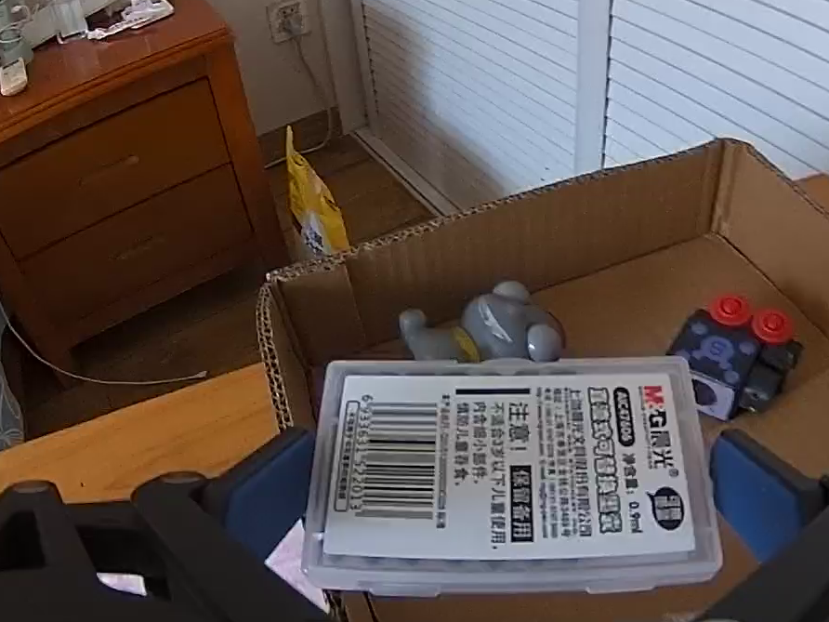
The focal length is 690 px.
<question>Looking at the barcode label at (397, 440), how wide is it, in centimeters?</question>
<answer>around 1.8 centimetres</answer>
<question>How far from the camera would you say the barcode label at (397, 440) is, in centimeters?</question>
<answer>around 14.4 centimetres</answer>
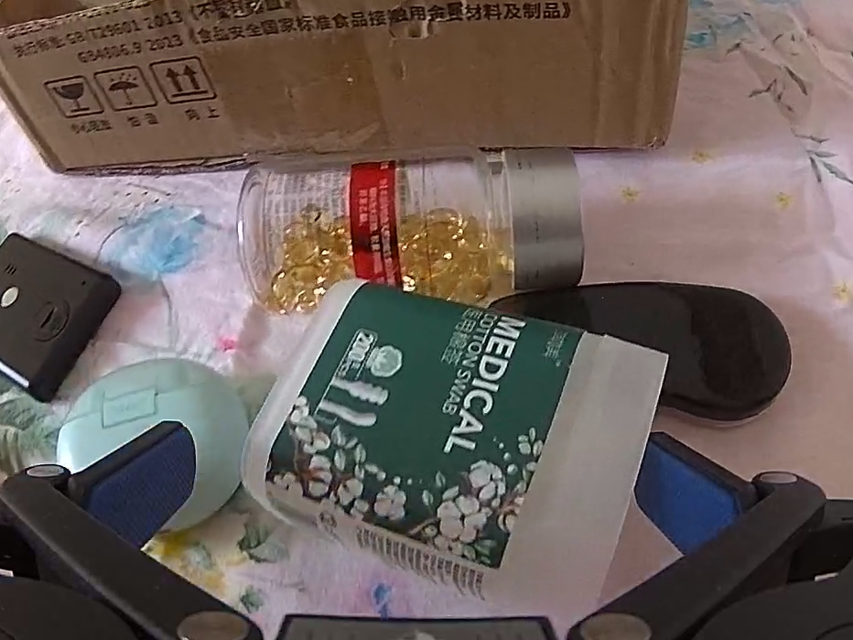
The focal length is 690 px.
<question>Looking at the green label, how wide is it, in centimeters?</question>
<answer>around 5.4 centimetres</answer>
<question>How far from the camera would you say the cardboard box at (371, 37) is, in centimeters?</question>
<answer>around 19.7 centimetres</answer>
